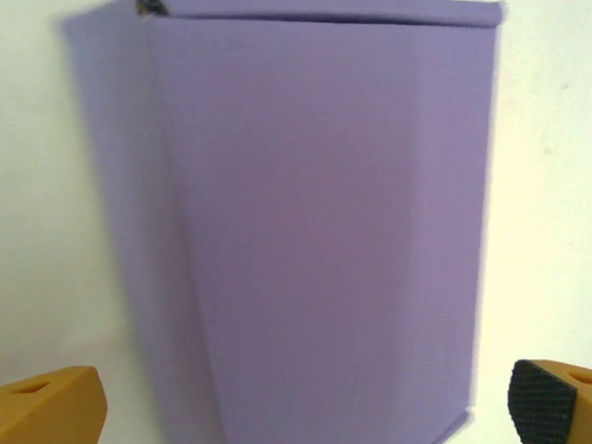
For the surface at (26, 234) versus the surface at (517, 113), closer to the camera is the surface at (26, 234).
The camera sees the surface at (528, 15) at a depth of 18.6 centimetres.
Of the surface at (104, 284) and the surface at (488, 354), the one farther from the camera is the surface at (488, 354).
